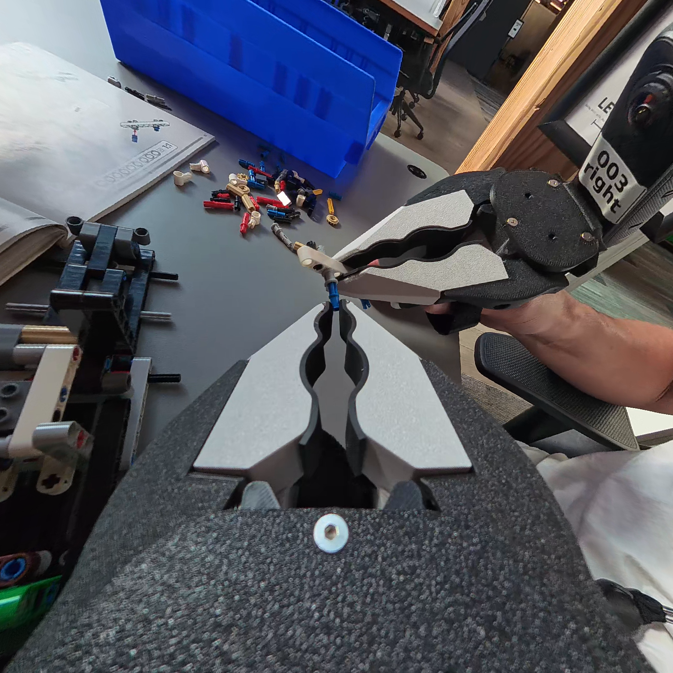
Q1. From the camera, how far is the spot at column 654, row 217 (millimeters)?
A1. It's 383 millimeters away.

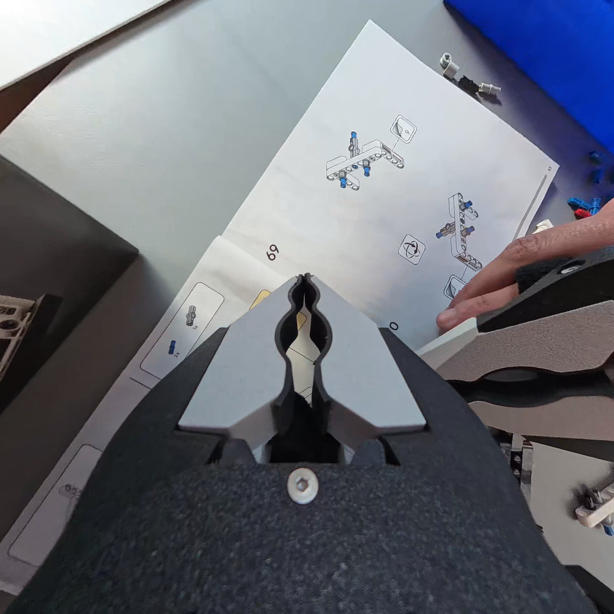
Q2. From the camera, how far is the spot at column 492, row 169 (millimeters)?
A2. It's 190 millimeters away.

